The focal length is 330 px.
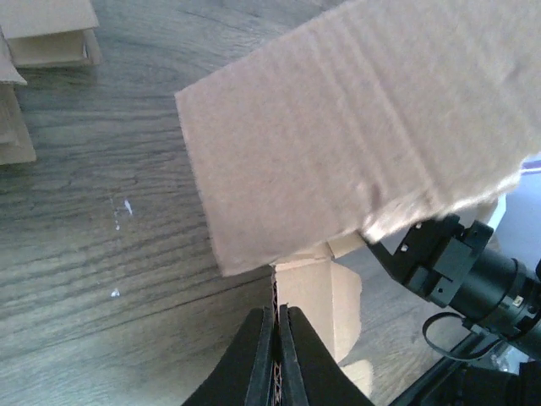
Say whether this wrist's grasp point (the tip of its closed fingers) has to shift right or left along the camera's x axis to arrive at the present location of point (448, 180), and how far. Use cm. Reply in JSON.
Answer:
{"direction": "right", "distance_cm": 3.8}

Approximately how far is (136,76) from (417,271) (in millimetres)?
272

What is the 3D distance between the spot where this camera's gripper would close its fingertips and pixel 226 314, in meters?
0.197

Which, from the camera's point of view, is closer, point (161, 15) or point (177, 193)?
point (177, 193)

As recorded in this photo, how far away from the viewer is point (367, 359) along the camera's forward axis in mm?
360

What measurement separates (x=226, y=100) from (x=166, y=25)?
0.280 m

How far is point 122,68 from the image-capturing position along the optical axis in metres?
0.272

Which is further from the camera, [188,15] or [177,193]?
[188,15]

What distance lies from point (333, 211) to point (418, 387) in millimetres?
422

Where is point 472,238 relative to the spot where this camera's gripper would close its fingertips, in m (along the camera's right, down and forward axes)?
(0.136, -0.013, 0.130)

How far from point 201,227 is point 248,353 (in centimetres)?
22.5

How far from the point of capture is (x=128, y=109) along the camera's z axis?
268 millimetres

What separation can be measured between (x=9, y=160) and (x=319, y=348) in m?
0.226

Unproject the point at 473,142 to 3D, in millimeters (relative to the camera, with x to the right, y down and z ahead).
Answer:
(47, -15, 76)

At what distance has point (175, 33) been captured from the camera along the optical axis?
307 mm

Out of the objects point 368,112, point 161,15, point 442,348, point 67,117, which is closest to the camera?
point 368,112

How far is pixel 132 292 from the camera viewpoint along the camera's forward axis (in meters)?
0.241

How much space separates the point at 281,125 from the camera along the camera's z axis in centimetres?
7.6

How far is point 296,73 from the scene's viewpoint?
77mm

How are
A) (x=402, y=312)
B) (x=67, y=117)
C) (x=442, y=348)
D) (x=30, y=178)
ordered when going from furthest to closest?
(x=442, y=348) > (x=402, y=312) > (x=67, y=117) > (x=30, y=178)

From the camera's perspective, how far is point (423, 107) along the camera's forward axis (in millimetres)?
77

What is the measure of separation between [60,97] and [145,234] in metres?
0.118

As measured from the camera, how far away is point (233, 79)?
8.0 cm

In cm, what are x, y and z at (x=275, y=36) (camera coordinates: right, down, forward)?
(0.1, -19.6, 38.2)

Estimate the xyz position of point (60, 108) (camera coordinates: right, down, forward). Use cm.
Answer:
(-15.6, -7.1, 23.9)

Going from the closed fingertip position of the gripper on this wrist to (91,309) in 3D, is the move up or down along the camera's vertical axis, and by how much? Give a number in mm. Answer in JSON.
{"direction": "down", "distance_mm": 36}

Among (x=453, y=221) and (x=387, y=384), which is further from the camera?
(x=387, y=384)
